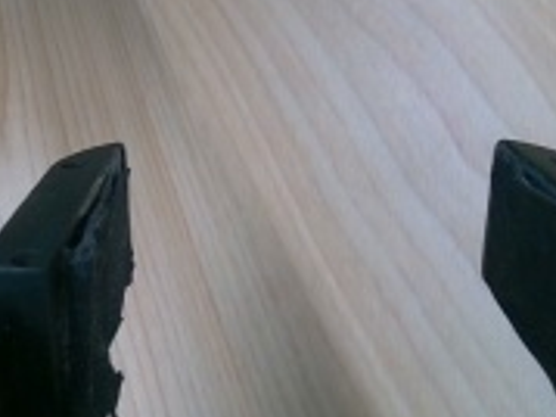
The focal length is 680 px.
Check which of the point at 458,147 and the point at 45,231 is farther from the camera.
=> point at 458,147
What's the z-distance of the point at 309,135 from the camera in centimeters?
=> 17.3
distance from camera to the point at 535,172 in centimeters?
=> 8.9
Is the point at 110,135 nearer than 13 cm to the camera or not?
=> no
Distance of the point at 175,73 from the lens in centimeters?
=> 18.2
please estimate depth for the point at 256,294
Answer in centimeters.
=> 15.7
